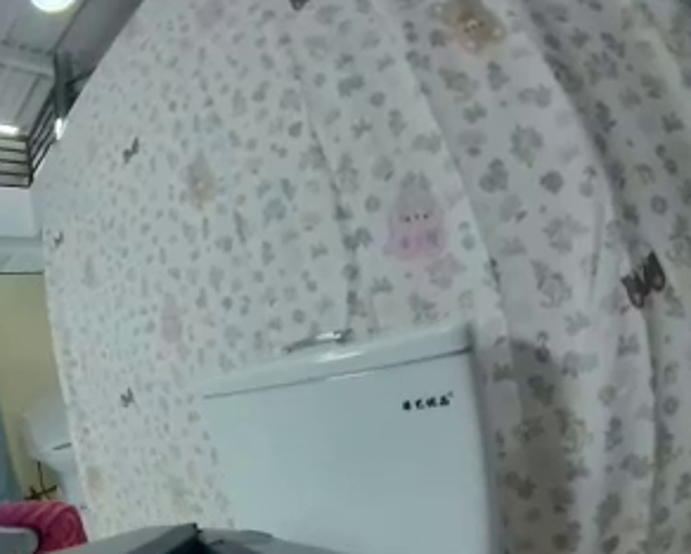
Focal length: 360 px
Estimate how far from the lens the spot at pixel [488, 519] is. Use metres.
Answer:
That's 0.322 m.
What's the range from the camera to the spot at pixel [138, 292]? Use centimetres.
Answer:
Estimated at 85.9 cm.
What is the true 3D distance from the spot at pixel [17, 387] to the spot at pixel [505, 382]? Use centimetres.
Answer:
Straight line: 272.0 cm.
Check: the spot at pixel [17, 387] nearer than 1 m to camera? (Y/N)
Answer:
N.
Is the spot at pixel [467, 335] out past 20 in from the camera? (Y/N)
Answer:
N.
